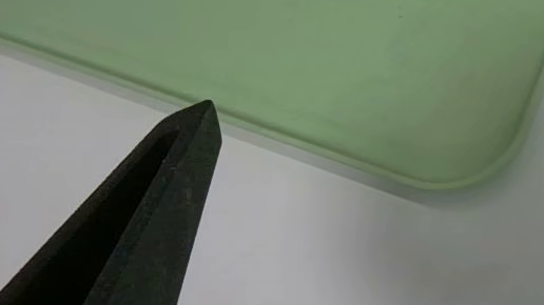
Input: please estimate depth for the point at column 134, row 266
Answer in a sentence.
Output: Relative to the camera, the point at column 134, row 266 sits at a depth of 0.089 metres.
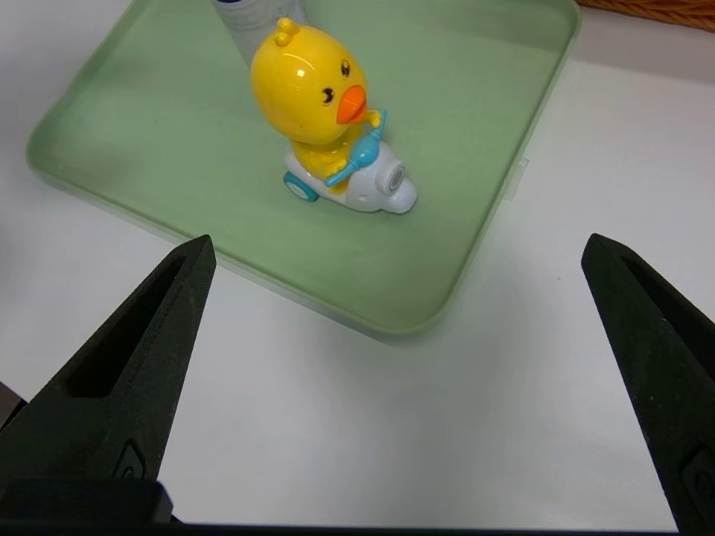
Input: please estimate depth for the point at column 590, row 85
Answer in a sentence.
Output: Relative to the camera, the point at column 590, row 85 sits at a depth of 0.313 metres.
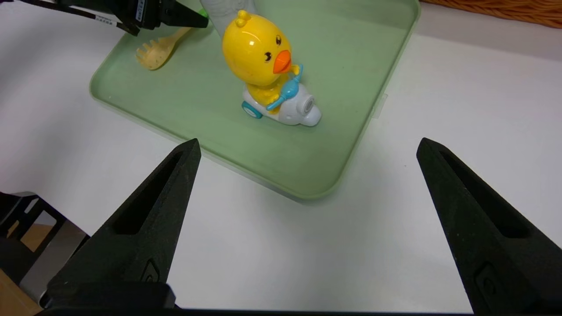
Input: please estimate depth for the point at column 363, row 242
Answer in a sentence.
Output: Relative to the camera, the point at column 363, row 242 sits at a depth of 0.252 metres.
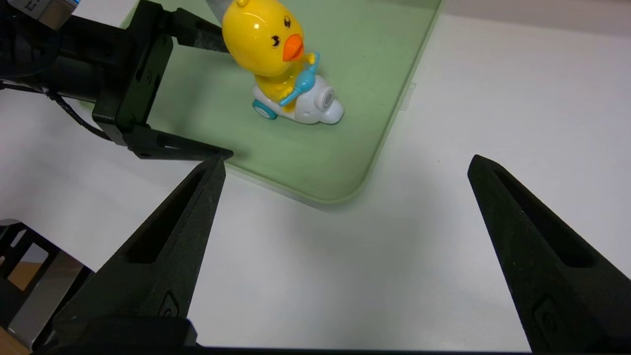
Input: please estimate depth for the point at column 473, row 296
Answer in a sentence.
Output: Relative to the camera, the point at column 473, row 296 sits at a depth of 0.227 metres.
